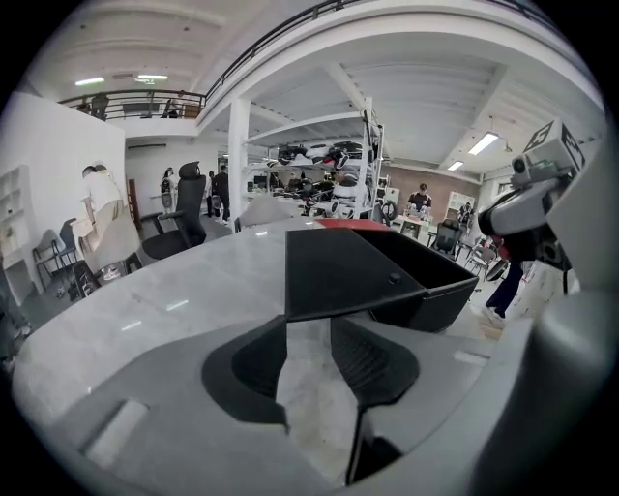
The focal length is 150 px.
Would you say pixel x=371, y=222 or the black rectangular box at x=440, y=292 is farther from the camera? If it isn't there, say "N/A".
Pixel x=371, y=222.
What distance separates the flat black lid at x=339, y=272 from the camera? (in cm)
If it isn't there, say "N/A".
Around 12.7 cm.
